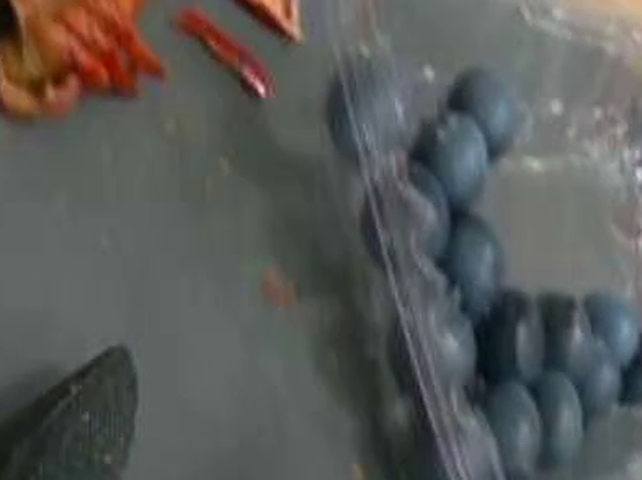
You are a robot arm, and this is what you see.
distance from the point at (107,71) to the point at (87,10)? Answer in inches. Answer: 0.4 in
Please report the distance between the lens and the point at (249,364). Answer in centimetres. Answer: 15.6 cm
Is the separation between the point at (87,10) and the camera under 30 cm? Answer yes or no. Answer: yes
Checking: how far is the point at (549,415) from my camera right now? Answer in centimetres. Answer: 18.0 cm
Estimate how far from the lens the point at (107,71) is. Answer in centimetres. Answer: 15.5 cm
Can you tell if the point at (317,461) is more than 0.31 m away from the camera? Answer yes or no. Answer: no
